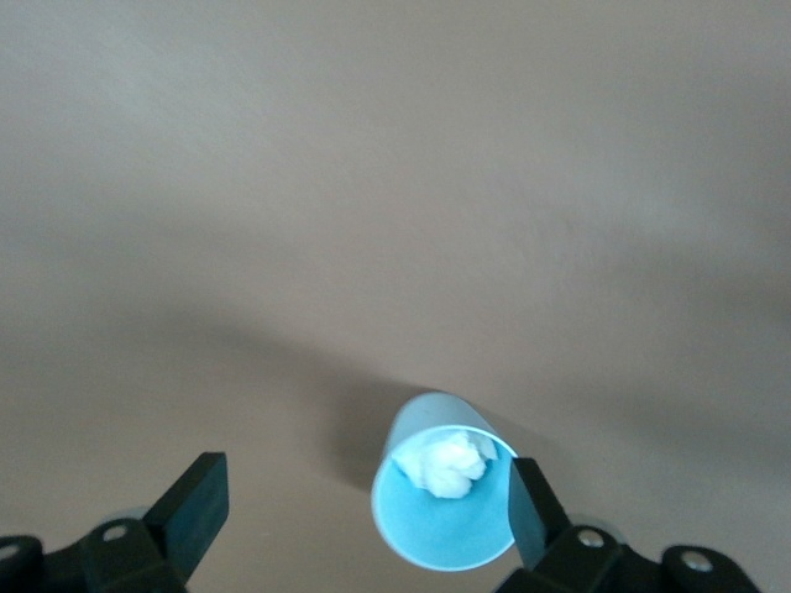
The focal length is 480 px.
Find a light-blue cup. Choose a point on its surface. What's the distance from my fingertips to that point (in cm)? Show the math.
Where the fingertips would meet: pixel (369, 482), depth ≈ 16.4 cm
Light-blue cup: pixel (440, 534), depth ≈ 26.1 cm
Ahead = object depth - fingertip depth = 26.1 - 16.4 = 9.7 cm
Right of the fingertips ≈ 3.3 cm
Down from the fingertips ≈ 6.5 cm
Distance = sqrt(ahead^2 + right^2 + down^2) = sqrt(9.7^2 + 3.3^2 + 6.5^2) = 12.1 cm
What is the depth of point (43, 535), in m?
0.310
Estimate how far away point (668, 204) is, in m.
0.291
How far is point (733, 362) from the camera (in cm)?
30.5
